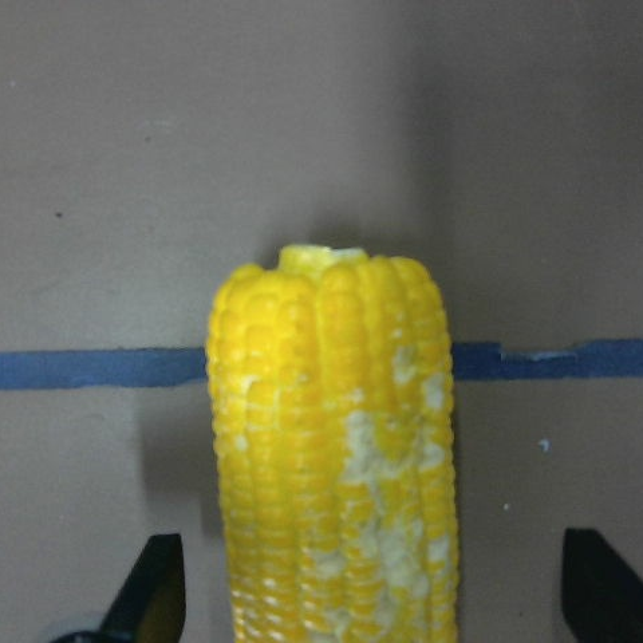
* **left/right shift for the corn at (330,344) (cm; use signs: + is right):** -1
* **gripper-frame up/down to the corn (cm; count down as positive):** -6
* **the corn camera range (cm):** 11
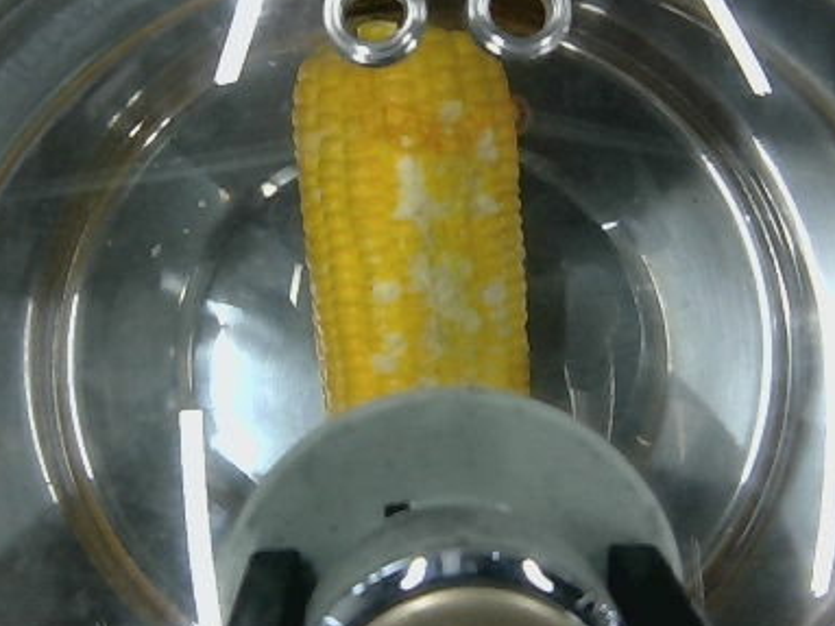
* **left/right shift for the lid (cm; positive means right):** 9
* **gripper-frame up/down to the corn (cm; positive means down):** -7
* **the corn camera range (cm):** 22
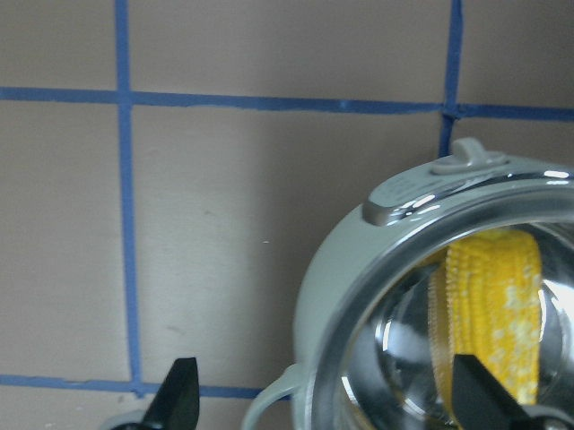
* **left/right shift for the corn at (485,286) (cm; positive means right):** 10
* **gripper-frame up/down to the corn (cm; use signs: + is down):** -1
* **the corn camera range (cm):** 24
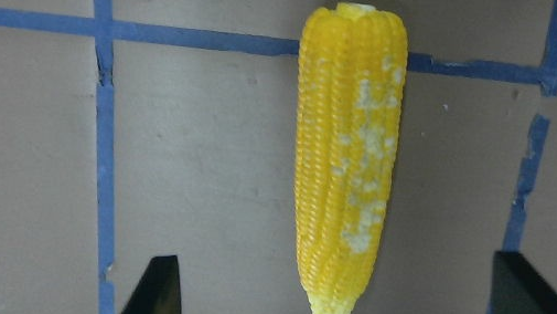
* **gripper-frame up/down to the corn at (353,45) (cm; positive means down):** -7
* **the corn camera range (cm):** 23
